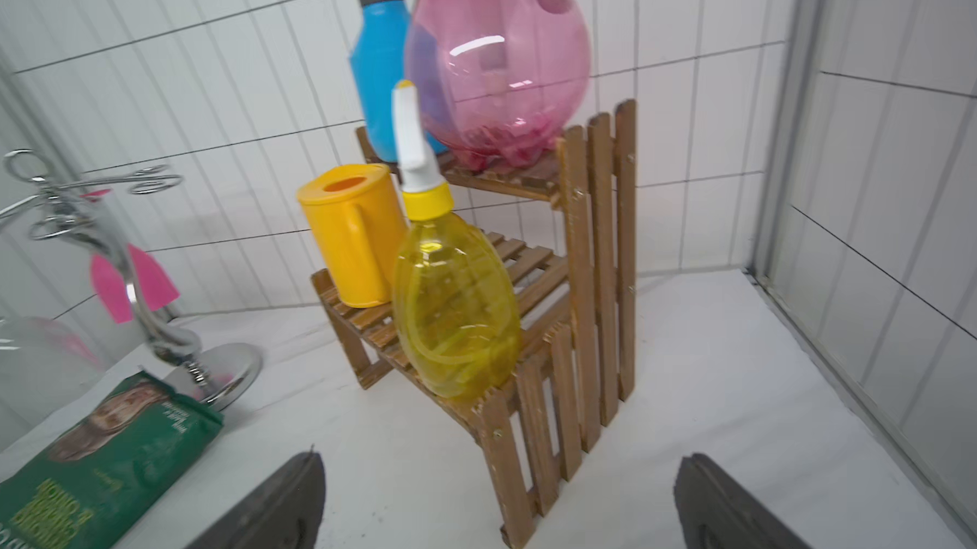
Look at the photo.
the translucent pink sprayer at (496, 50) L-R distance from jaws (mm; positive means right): -5
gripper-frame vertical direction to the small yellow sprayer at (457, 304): down
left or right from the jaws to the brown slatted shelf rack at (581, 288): right
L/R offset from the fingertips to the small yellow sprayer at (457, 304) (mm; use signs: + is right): -30
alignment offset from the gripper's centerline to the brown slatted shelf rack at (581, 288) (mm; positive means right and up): 61, -56
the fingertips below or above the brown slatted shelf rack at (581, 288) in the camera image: below
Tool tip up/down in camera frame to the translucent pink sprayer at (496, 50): up
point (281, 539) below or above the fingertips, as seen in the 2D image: below
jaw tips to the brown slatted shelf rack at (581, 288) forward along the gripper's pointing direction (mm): 186
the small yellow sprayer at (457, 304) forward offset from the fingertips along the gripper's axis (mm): 142
